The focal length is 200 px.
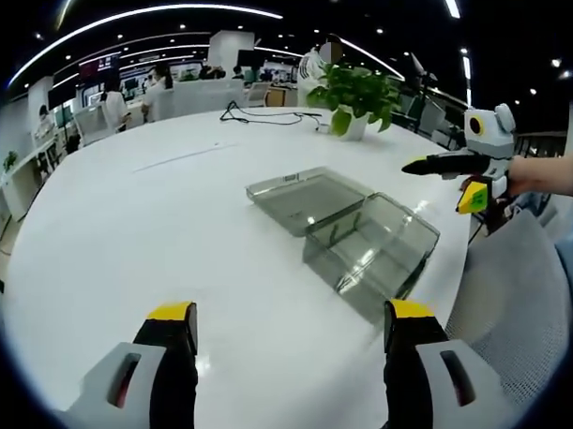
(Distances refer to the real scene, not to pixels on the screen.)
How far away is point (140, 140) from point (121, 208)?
43.6 cm

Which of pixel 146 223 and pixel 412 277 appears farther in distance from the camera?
pixel 146 223

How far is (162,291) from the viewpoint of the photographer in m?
0.162

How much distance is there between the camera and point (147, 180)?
32.0 centimetres

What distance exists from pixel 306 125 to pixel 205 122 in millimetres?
419

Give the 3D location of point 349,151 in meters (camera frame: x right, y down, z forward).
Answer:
(0.189, -0.192, 0.555)

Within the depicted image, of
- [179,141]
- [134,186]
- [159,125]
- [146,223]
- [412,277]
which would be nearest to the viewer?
[412,277]

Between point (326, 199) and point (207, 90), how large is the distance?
3.466 feet

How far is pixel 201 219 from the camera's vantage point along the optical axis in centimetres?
25.4

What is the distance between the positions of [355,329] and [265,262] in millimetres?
118

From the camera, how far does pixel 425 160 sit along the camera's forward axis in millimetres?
242

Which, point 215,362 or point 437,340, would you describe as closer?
point 437,340

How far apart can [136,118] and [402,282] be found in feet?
8.818

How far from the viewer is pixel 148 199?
27.5 centimetres

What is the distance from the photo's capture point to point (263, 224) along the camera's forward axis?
0.260 meters

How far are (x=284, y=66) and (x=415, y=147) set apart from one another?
5390 millimetres

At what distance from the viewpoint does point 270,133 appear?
1.978ft

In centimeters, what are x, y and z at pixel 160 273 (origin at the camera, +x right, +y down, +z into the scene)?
(-13.7, 6.4, 17.7)

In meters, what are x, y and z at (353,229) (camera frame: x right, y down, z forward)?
(0.093, 0.020, 0.264)

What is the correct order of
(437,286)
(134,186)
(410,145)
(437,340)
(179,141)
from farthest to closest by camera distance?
(410,145), (179,141), (134,186), (437,286), (437,340)

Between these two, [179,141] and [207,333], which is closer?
[207,333]

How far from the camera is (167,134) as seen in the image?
56.7cm

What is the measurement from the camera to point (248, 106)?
2.552 meters
